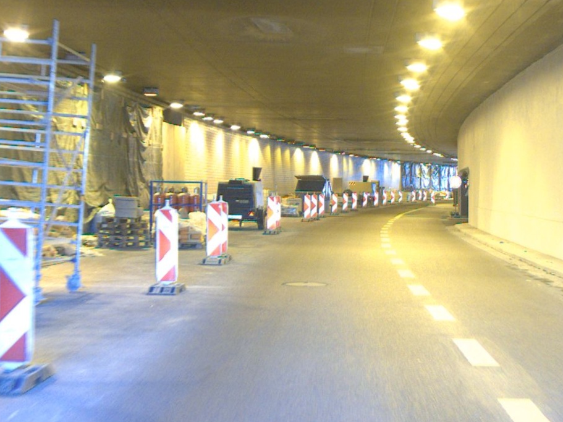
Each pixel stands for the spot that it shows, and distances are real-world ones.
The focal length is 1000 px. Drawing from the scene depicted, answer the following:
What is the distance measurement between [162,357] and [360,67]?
1719 centimetres

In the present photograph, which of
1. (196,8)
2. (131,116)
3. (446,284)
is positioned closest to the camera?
(446,284)

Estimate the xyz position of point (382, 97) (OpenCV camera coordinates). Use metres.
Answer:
(3.38, -3.64, 33.28)

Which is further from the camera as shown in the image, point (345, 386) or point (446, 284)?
point (446, 284)

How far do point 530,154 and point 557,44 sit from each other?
4275 millimetres

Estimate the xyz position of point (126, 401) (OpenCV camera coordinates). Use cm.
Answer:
(-110, 130, 719)

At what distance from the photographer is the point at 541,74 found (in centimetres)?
2296

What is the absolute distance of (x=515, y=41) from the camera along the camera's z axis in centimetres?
2034

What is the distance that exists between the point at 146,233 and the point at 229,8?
962cm

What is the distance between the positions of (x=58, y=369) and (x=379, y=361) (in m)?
2.77

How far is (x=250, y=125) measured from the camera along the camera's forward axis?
50434 mm

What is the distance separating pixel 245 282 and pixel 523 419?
977 cm

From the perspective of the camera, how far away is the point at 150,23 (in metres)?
19.1

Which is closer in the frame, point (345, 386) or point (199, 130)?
point (345, 386)

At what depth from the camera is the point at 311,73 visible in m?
26.9

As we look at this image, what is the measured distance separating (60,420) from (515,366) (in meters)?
4.12

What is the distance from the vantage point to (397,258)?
851 inches

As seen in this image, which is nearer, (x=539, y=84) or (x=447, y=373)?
(x=447, y=373)

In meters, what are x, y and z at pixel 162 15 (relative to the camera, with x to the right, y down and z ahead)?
(-2.17, -3.40, 18.20)

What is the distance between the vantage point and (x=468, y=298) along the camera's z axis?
14142mm

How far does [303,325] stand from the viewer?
11.1m

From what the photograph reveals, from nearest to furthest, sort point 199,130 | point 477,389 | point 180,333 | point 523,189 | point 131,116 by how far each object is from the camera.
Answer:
point 477,389 → point 180,333 → point 523,189 → point 131,116 → point 199,130

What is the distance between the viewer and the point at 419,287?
15.6 m
